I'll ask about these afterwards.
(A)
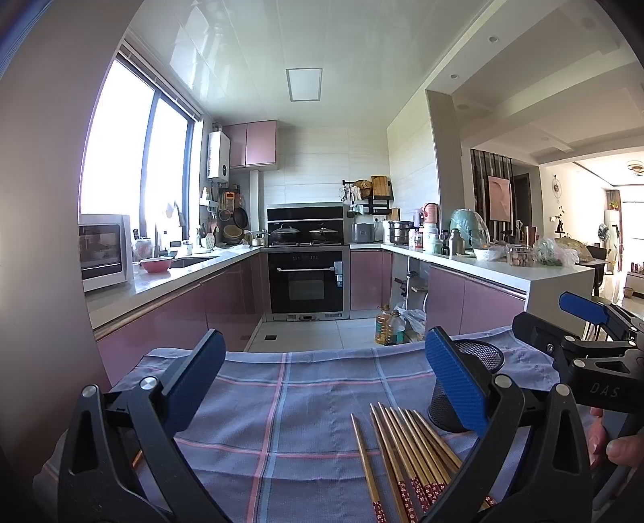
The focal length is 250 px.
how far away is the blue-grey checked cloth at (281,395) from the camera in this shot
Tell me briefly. Roughly 0.33 m.
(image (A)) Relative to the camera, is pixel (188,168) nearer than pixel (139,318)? No.
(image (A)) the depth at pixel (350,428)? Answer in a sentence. It's roughly 0.26 m from the lens.
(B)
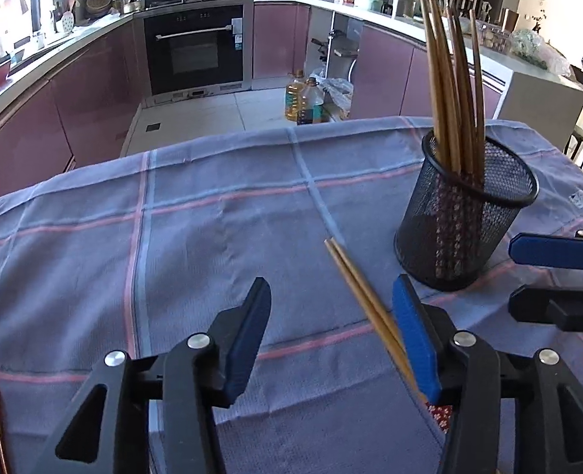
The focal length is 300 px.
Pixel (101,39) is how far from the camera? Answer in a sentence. The camera is 1.07 m from pixel (101,39).
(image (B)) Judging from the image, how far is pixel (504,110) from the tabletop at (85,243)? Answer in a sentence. I'd say 0.87 m.
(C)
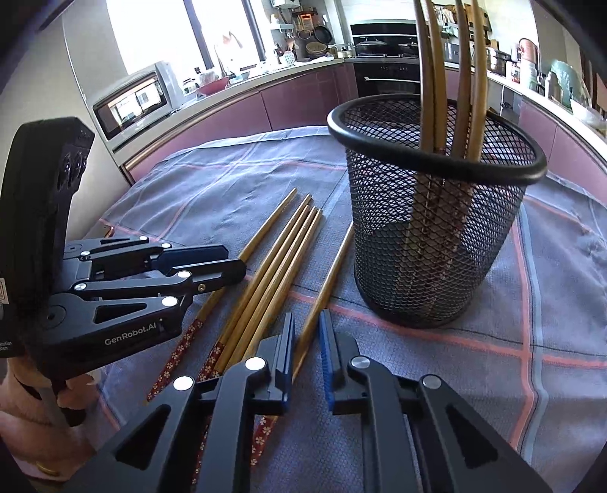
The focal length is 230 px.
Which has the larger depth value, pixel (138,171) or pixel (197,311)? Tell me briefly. Looks like pixel (138,171).
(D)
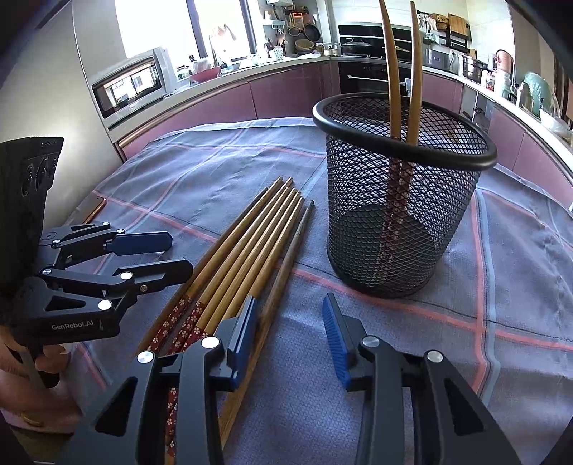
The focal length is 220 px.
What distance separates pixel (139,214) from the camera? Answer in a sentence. It's 0.22 m away.
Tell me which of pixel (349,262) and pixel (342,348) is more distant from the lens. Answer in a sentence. Pixel (349,262) is more distant.
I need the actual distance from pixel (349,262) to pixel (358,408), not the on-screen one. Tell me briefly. Approximately 0.08 m.
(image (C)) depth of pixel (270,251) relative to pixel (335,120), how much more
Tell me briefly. By about 0.10 m.
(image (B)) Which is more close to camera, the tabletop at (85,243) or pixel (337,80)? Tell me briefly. The tabletop at (85,243), I think.
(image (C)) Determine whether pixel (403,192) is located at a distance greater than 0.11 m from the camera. No.
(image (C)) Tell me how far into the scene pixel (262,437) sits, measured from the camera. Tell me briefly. Roughly 0.09 m.
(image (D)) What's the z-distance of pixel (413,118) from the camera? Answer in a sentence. It's about 0.09 m away.
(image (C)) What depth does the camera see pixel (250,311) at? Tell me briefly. 0.14 m or so.
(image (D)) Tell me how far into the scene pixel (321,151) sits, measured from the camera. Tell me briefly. 0.25 m or so.
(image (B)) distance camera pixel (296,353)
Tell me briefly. Somewhere near 0.18 m.
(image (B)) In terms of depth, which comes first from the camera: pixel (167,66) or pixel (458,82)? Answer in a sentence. Pixel (458,82) is nearer the lens.
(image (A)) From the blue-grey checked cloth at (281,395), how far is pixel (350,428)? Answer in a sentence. I get 0.12 m.
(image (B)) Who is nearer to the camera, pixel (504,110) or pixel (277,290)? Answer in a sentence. I'd say pixel (277,290).
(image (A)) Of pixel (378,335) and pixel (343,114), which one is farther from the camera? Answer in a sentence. Pixel (343,114) is deeper.
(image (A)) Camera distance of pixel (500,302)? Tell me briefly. Estimated at 0.76 m.
